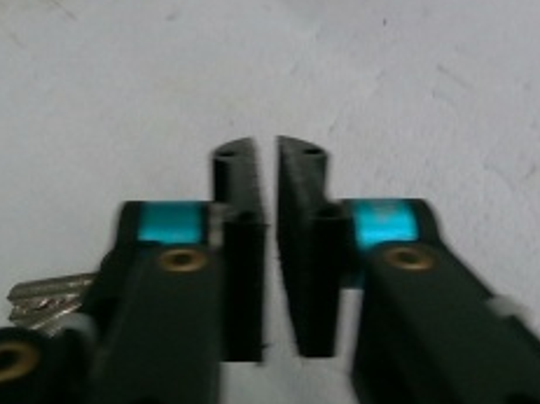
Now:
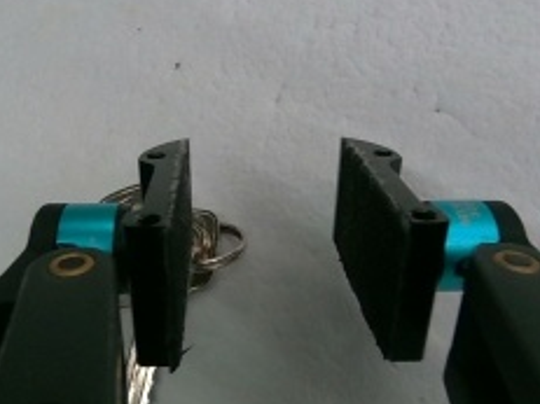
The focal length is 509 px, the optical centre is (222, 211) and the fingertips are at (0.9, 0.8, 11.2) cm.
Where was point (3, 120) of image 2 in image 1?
[92, 150]
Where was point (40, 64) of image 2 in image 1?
[141, 118]
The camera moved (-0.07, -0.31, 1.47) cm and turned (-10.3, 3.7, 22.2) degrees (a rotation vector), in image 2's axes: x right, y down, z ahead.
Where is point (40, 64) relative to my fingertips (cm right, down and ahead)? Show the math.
Match in image 1: (141, 118)
Lens distortion: small
Without the rotation = (141, 118) rotated by (10.3, -3.7, -22.2) degrees = (54, 67)
Shift in x = 54 - 40 = 14 px
Pixels from centre = 54 - 222 = -168 px
Depth = (focal length · move right - pixels from centre · move ahead) / shift = (509 · (-0.07) - (-168) · 1.47) / 14 = (-35.63 - (-246.96)) / 14 = 211.33 / 14 = 15.1 cm
Right of the camera = (x - centre x) · depth / focal length = (40 - 222) · 15.1 / 509 = -5.4 cm
Down from the camera = (y - centre y) · depth / focal length = (64 - 211) · 15.1 / 509 = -4.4 cm
Offset = (right, down, depth) - fingertips = (-5.4, -4.4, 15.1) - (0.9, 0.8, 11.2) = (-6.3, -5.2, 3.9) cm
Would closing now pinch that exact spot? no
